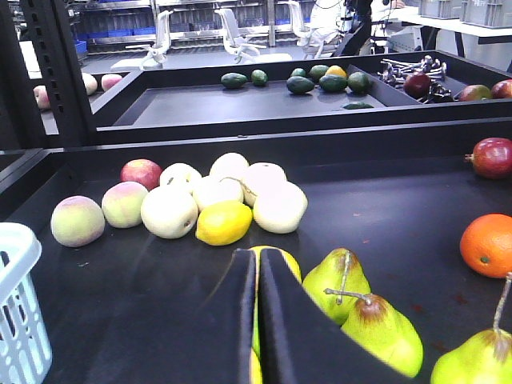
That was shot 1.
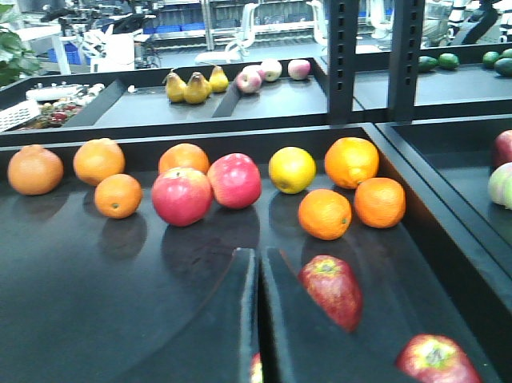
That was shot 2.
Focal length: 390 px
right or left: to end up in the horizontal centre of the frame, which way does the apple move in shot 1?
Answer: right
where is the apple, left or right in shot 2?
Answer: right
